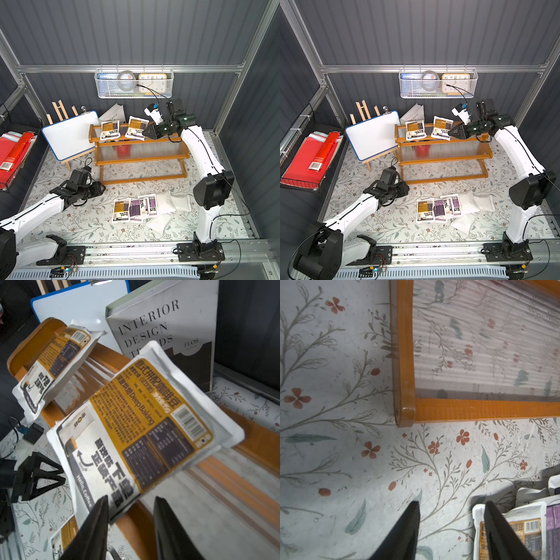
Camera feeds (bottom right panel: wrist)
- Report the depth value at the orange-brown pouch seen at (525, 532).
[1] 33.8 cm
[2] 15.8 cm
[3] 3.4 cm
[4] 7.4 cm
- [2]
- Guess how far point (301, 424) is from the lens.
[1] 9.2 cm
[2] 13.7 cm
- [2]
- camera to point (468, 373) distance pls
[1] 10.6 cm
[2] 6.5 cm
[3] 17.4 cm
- [3]
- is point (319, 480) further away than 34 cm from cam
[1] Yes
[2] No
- [2]
